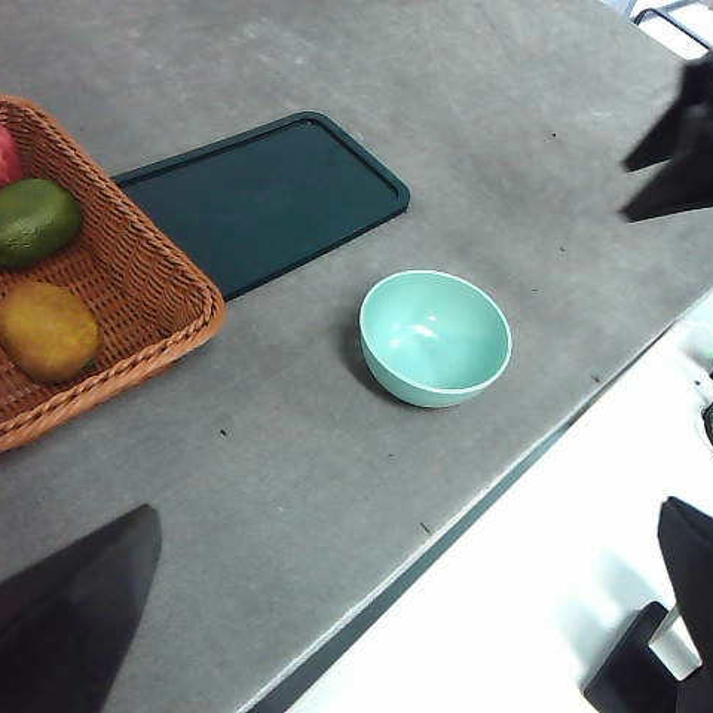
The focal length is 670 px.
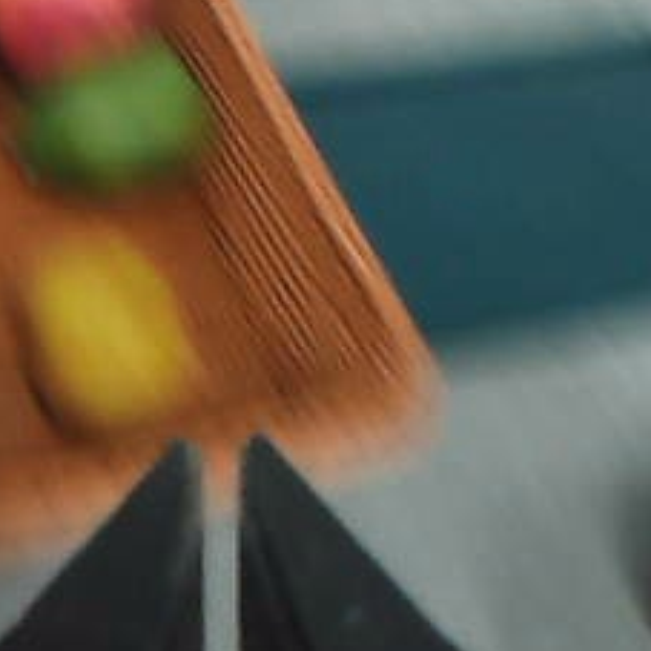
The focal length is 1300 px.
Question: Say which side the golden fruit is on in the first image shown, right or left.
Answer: Left

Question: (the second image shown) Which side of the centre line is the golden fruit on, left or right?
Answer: Left

